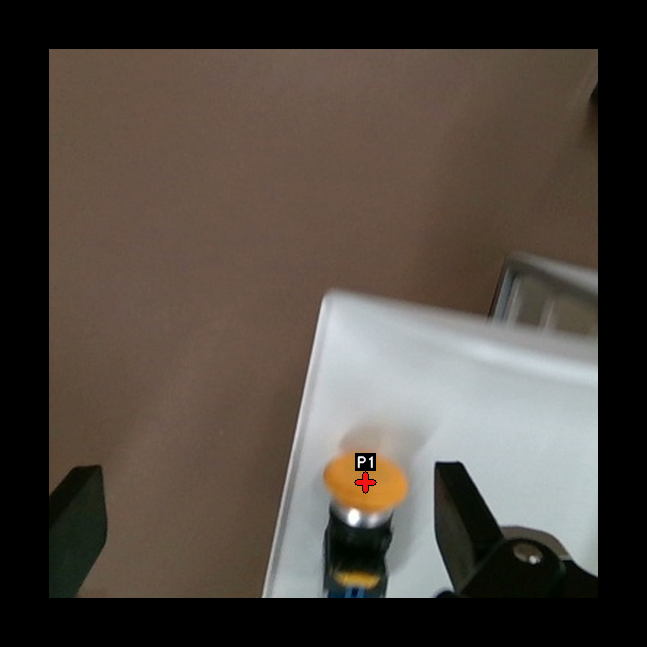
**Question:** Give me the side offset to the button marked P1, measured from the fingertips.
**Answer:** Right 0.039 m.

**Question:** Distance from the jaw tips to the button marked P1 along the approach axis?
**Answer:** 0.089 m.

